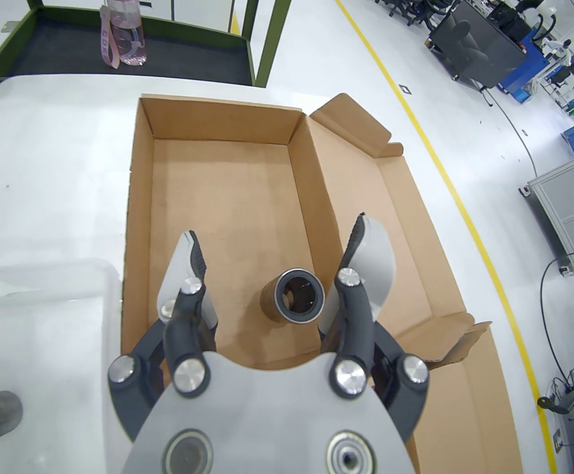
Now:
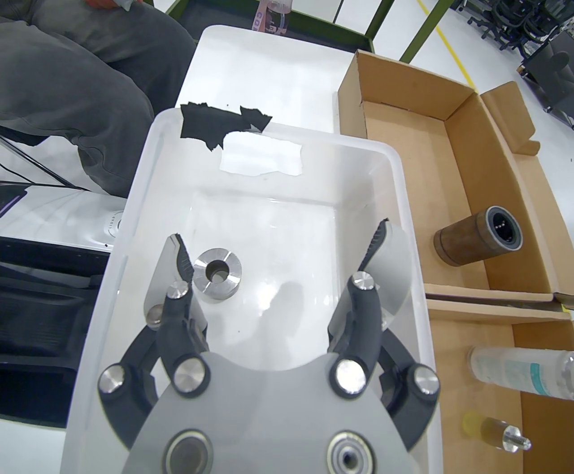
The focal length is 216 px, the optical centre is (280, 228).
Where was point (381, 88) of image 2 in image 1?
[195, 126]
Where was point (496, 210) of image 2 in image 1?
[293, 275]
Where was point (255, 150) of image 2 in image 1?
out of view
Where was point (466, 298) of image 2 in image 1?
hidden
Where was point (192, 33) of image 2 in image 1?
[34, 66]
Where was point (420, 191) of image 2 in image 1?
[248, 241]
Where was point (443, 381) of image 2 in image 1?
hidden
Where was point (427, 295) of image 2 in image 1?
hidden
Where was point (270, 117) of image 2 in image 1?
out of view
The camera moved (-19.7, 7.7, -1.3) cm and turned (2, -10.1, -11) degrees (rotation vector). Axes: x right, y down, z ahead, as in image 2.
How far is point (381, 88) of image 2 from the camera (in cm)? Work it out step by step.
In image 1: (195, 126)
Lens distortion: too large to triangulate
Depth by eye ≈ 32.7 cm
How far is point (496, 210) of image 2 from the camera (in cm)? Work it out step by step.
In image 1: (293, 275)
Lens distortion: too large to triangulate
Depth by eye ≈ 21.6 cm
